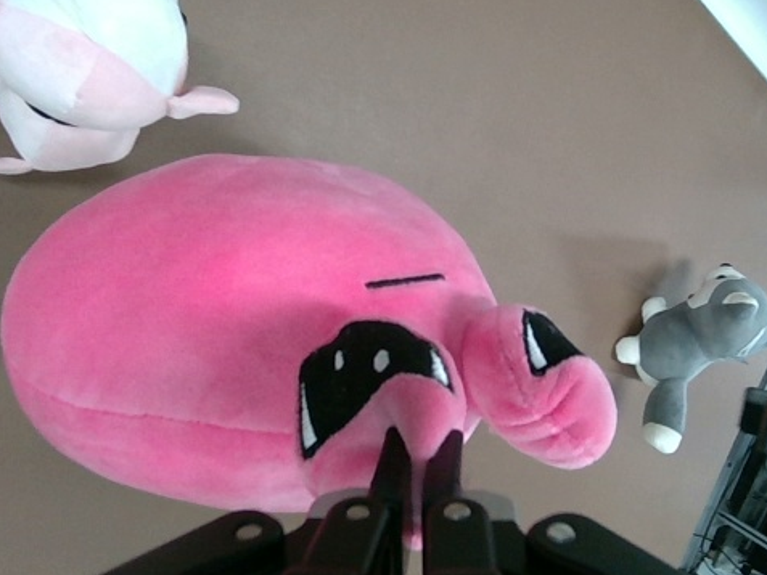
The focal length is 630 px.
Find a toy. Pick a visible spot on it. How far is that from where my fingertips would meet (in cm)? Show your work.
Where the fingertips would meet: at (422, 489), depth ≈ 16.4 cm
Toy: at (216, 296), depth ≈ 18.5 cm
Forward = object depth - fingertip depth = 18.5 - 16.4 = 2.1 cm
Right of the fingertips ≈ -6.3 cm
Down from the fingertips ≈ -5.0 cm
Distance = √(forward² + right² + down²) = √(2.1² + (-6.3)² + (-5.0)²) = 8.3 cm
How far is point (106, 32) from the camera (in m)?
0.333
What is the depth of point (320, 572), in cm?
9.3
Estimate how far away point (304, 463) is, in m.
0.161
